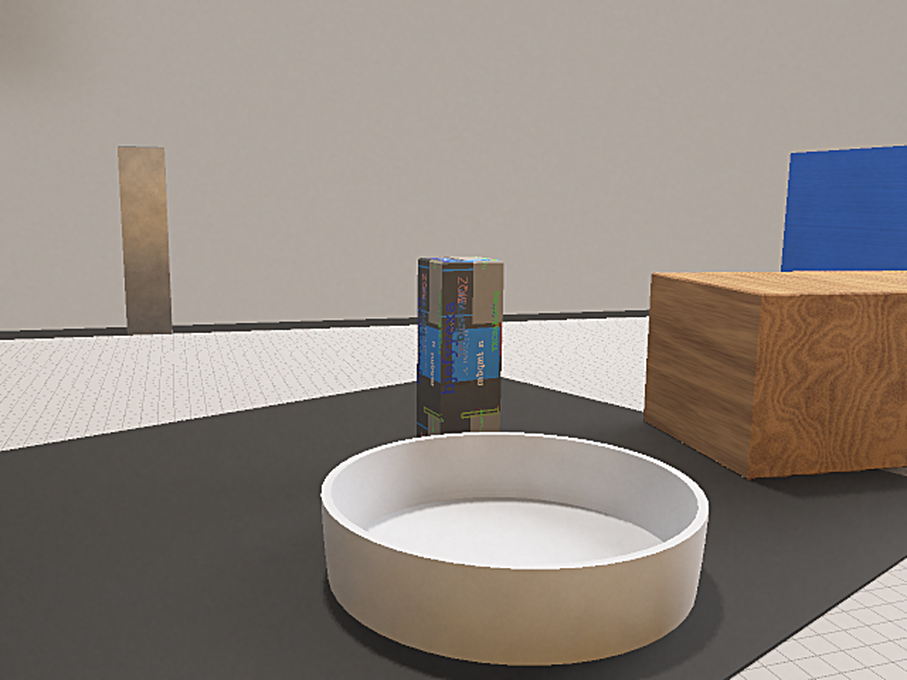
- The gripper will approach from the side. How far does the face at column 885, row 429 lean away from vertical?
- 0°
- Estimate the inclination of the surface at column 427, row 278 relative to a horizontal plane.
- 90°
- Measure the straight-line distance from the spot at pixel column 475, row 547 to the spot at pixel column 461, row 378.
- 87 mm
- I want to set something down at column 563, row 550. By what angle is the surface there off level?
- 0°
